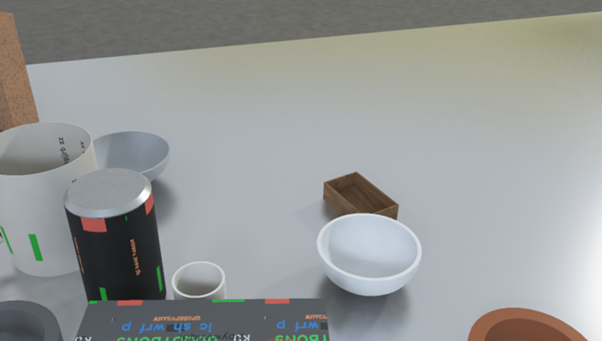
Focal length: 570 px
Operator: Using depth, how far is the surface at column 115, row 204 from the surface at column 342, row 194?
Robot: 30 cm.
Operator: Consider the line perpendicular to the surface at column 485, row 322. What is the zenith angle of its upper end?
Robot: 0 deg.
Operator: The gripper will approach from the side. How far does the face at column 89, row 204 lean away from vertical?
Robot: 90 deg.
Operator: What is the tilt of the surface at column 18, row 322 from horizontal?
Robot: 90 deg.
